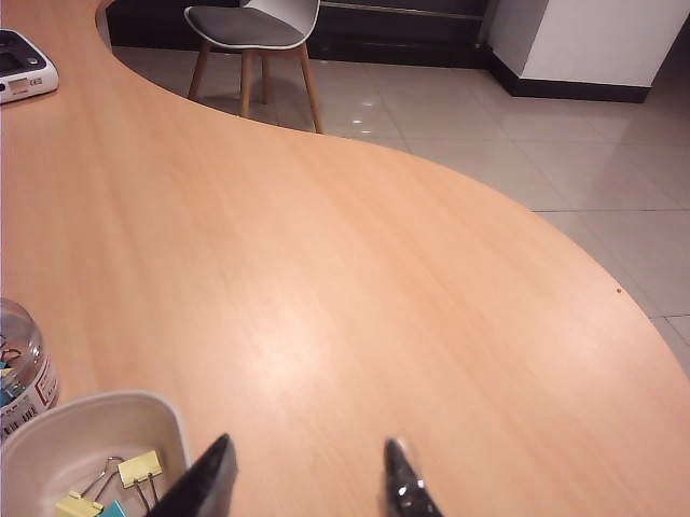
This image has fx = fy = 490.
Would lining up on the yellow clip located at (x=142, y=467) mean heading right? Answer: no
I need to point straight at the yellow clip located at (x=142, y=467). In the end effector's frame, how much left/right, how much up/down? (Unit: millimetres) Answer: left: 139 mm, down: 223 mm
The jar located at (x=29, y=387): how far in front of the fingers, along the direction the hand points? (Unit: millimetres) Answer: 180 mm
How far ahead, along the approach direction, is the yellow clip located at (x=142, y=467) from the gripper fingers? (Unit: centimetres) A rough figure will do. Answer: 15 cm
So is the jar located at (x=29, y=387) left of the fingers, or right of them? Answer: left
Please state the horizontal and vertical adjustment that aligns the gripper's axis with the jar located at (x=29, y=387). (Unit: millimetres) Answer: left: 221 mm, down: 177 mm
